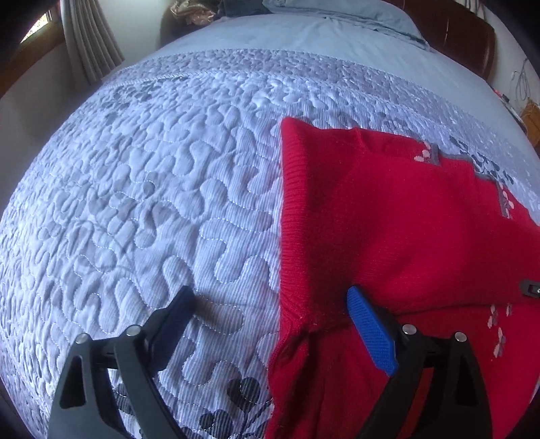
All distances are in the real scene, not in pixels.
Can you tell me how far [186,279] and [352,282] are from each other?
0.095 meters

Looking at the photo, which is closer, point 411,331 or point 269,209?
point 411,331

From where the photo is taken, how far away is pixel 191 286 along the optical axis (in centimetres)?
11.3

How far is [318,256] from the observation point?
103 millimetres

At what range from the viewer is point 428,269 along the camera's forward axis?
102mm

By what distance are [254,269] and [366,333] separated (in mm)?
70

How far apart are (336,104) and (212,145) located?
157mm

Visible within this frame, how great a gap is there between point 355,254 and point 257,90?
8.68 inches

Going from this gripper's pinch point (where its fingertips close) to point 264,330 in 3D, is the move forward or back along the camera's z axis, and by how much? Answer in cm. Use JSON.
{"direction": "back", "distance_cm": 2.7}

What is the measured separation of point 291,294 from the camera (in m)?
0.097

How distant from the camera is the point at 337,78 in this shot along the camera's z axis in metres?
0.244

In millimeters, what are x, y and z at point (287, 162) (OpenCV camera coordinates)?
(12, -44, 130)

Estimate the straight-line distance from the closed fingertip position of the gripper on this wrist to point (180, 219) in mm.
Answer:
74

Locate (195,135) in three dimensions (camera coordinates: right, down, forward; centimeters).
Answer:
(-6.9, -8.8, 17.2)

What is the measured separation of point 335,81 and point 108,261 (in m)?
0.348

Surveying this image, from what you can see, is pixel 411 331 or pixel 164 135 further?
pixel 164 135

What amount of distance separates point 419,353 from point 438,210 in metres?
0.109

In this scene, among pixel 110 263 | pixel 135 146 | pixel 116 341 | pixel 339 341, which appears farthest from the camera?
pixel 135 146

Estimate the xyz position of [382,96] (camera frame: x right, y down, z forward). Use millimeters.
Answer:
(171, -203, 231)

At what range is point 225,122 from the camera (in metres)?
0.180

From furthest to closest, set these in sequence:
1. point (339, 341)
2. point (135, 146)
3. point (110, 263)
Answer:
point (135, 146), point (110, 263), point (339, 341)

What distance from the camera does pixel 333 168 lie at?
129mm

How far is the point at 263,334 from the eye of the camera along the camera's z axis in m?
0.102

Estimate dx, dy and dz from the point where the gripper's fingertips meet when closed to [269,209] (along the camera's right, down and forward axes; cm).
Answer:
(0.0, -4.9, 0.8)

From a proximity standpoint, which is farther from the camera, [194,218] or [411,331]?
[194,218]

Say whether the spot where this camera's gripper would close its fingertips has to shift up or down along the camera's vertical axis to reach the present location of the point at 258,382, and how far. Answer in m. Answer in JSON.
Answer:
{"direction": "down", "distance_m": 0.046}

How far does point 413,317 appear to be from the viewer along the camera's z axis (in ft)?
0.323
